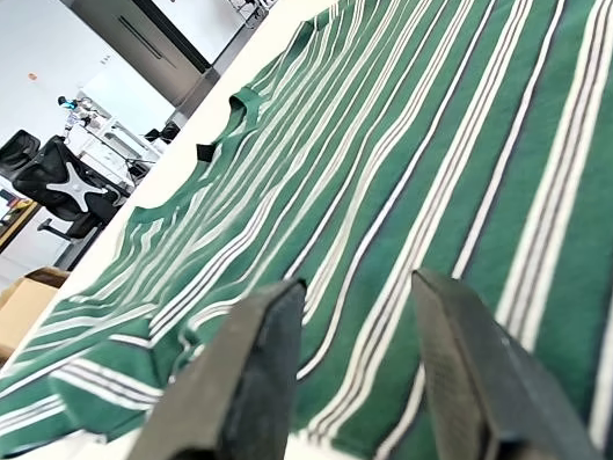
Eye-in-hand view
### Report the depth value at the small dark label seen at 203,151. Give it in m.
That's 0.474 metres.

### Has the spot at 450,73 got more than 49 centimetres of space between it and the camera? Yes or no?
No.

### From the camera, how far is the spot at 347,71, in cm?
Its depth is about 33.4 centimetres.

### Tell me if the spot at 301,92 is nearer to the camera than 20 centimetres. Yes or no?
No.

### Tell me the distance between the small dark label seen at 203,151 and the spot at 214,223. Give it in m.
0.206 metres or so.

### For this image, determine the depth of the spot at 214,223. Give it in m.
0.300 metres or so.

